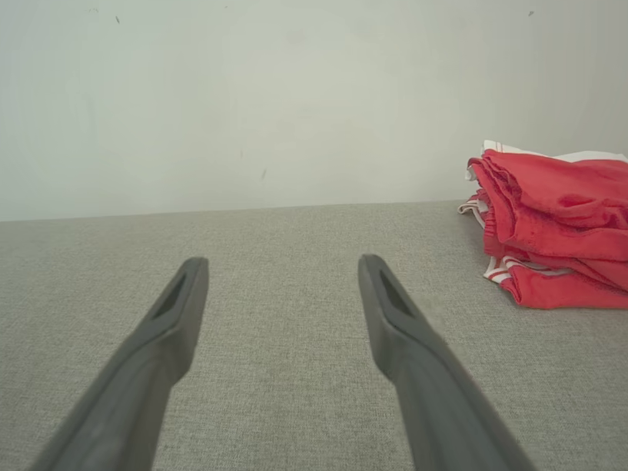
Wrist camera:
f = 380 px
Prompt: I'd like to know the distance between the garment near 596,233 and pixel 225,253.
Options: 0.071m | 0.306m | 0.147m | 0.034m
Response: 0.306m

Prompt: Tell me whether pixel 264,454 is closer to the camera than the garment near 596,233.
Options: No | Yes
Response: Yes

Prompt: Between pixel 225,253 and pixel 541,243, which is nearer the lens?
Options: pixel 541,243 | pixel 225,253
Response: pixel 541,243

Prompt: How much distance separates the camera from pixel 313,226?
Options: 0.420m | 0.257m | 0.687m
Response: 0.420m

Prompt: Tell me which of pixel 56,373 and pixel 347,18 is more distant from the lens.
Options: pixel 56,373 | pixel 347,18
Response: pixel 347,18

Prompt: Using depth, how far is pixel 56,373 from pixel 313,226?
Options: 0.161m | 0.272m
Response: 0.272m

